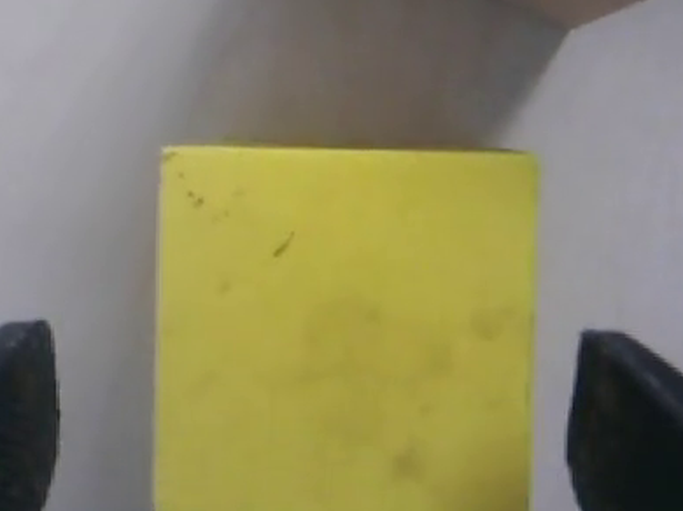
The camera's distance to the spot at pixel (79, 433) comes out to 20.4 centimeters.
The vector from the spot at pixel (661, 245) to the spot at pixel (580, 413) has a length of 9.1 centimeters.
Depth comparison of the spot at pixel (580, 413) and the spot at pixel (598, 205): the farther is the spot at pixel (598, 205).
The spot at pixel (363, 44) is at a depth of 19.1 centimeters.
